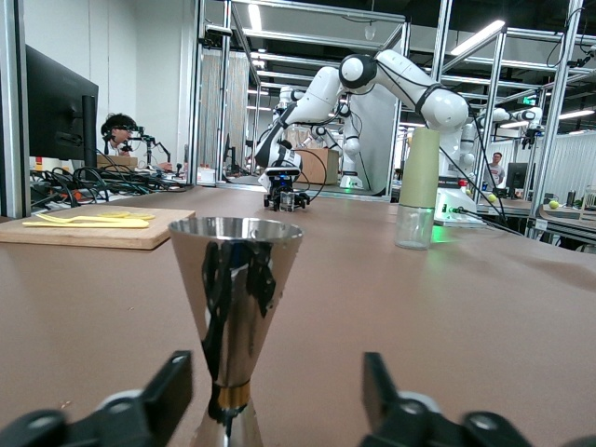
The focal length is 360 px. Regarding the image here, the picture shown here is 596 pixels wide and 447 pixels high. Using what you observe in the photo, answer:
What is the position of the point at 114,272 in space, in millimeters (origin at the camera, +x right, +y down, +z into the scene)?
(-218, 53, 419)

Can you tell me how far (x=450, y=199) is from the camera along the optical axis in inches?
44.52

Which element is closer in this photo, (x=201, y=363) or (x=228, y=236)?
(x=228, y=236)

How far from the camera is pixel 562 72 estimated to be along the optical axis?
5.625ft

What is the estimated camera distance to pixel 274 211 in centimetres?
111.4

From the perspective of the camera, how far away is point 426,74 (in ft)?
3.38

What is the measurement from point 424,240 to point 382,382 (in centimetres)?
62.1

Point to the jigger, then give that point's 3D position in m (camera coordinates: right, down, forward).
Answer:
[236,279], at (-0.020, 0.016, 0.112)

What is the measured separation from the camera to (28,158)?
2.070 ft

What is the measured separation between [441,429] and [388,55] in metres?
1.13

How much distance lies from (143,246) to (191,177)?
1373mm

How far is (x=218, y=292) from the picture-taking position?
113 millimetres

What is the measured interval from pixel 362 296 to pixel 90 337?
27.0 cm

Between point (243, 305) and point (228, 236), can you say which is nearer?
point (243, 305)

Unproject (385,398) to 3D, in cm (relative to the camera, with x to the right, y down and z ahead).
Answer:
(2.7, 5.5, 11.6)

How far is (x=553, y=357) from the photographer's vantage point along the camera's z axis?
297 mm

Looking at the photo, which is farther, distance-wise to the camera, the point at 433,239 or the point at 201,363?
the point at 433,239

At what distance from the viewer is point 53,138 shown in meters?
1.18
